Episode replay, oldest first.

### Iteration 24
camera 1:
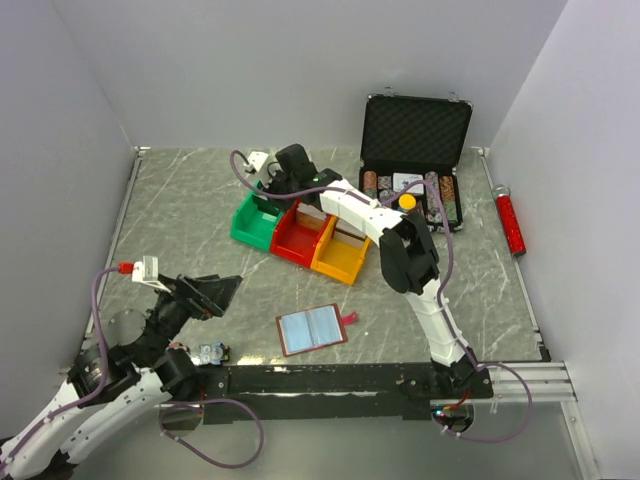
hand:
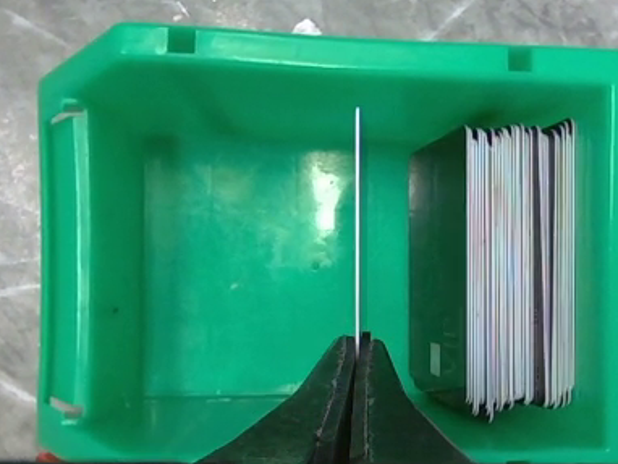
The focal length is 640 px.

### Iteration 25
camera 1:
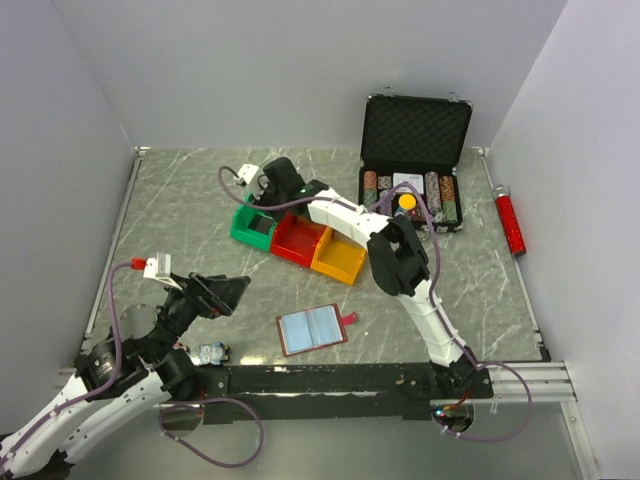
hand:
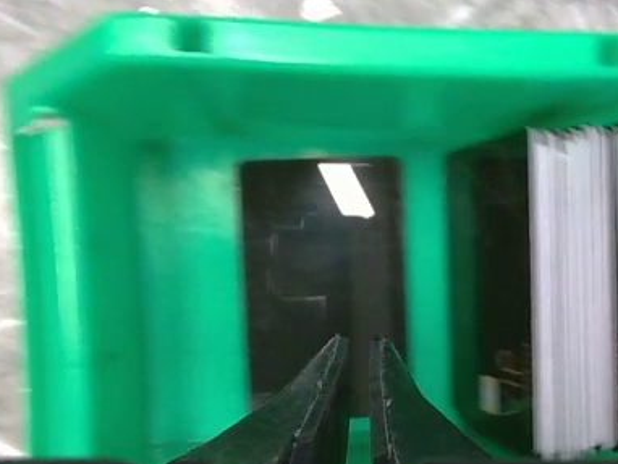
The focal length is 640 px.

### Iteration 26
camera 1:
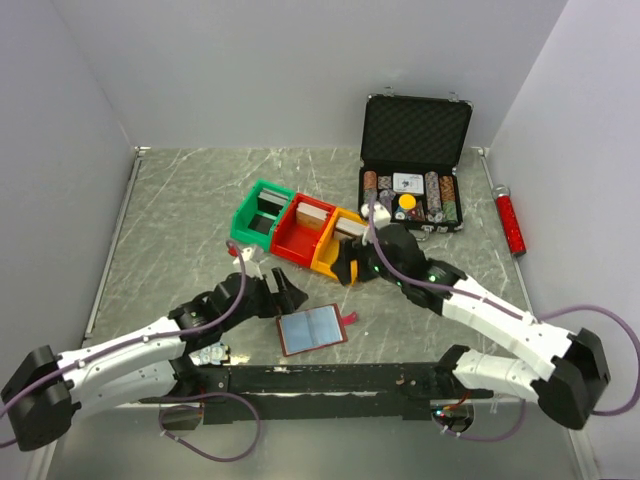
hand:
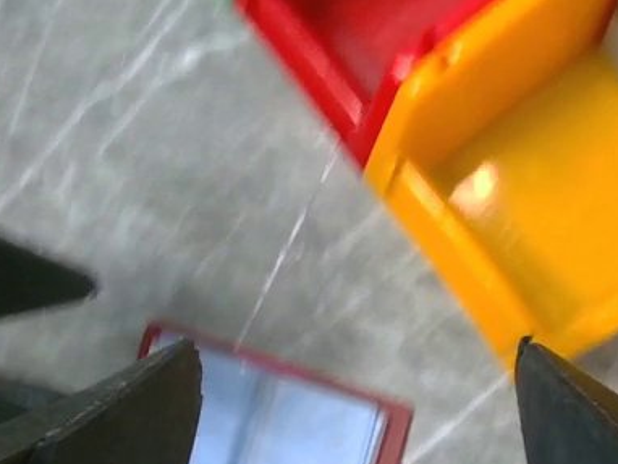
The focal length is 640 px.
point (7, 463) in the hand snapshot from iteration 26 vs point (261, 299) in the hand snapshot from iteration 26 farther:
Point (261, 299) in the hand snapshot from iteration 26
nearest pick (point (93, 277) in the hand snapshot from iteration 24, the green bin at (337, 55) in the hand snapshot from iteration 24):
The green bin at (337, 55) in the hand snapshot from iteration 24
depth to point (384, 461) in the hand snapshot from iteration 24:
7.7 centimeters
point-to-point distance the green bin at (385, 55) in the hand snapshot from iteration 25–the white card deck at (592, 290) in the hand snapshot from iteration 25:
8.0 centimeters
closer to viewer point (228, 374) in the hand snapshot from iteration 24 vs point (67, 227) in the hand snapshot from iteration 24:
Point (67, 227) in the hand snapshot from iteration 24
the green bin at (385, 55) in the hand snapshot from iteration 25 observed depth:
13.4 centimeters
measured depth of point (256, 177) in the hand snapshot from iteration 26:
35.9 centimeters
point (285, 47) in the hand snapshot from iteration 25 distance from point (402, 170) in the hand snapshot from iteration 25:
8.7 centimeters
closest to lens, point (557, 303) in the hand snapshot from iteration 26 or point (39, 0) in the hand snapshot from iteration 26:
Point (557, 303) in the hand snapshot from iteration 26
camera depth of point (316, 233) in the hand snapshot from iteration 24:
24.5 centimeters
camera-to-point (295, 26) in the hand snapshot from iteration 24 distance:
25.2 centimeters
